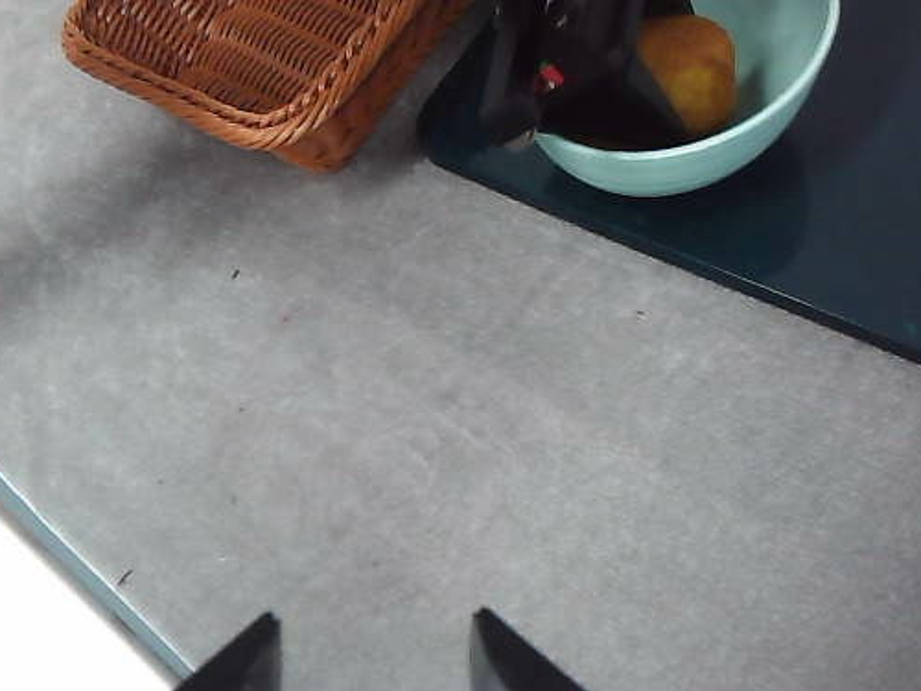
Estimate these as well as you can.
**What is the depth gap between the gripper fingertips and the dark rectangular plate seen at (829, 229), along the approach direction only? (Unit: m)**
0.224 m

**Give the straight-line distance between the brownish-orange fruit seen at (686, 50) and the tool tip. (Unit: m)**
0.287 m

**Lateral shift needed to align the end effector with the dark rectangular plate seen at (829, 229)? (Unit: m)**
0.176 m right

**Is the gap between the fingertips and the mint-green bowl seen at (781, 35) smaller than 0.2 m? (yes/no)**
no

